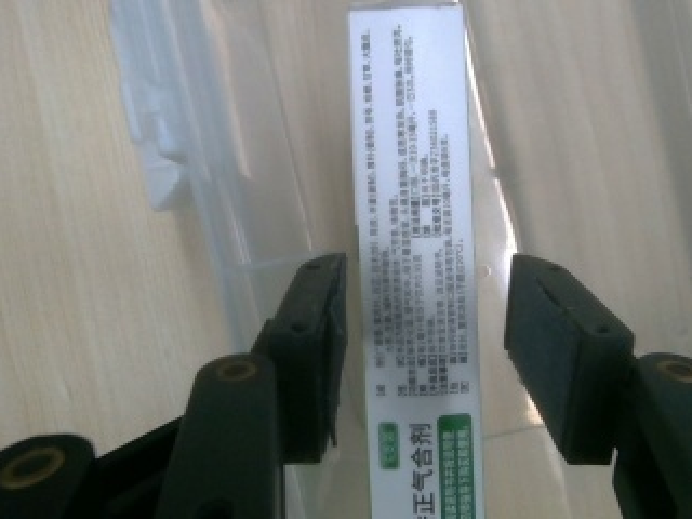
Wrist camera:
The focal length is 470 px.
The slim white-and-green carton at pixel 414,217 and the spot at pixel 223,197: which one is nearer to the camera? That would be the slim white-and-green carton at pixel 414,217.
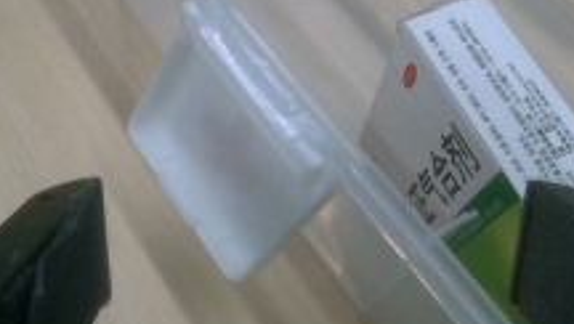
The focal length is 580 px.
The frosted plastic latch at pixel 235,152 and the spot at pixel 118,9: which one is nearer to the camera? That would be the frosted plastic latch at pixel 235,152.
